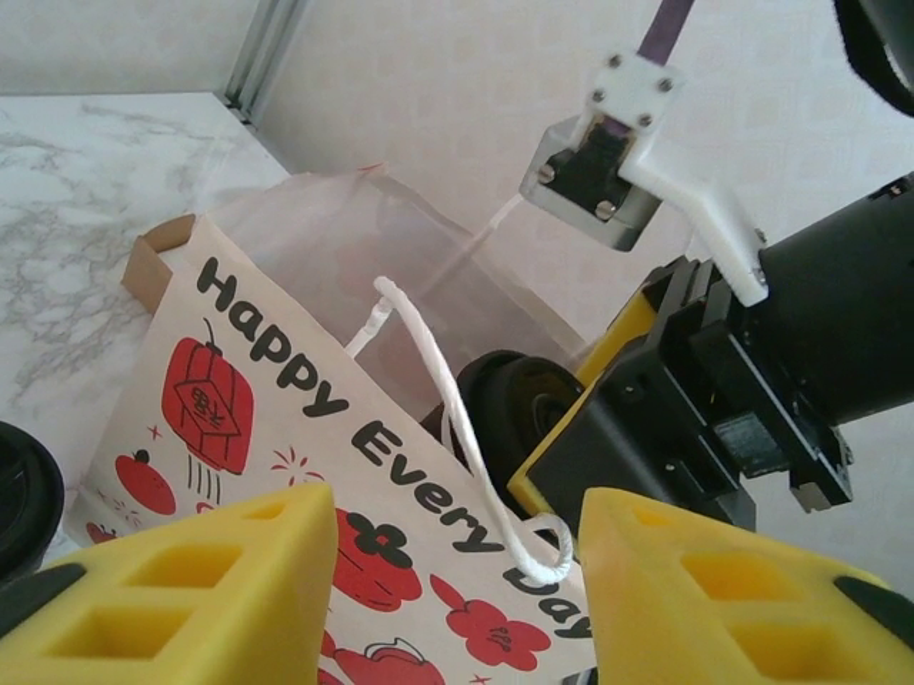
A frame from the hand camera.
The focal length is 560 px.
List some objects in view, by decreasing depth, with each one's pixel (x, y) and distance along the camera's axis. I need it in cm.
- brown cardboard box: [147, 277], 42.6 cm
- paper gift bag: [236, 393], 20.6 cm

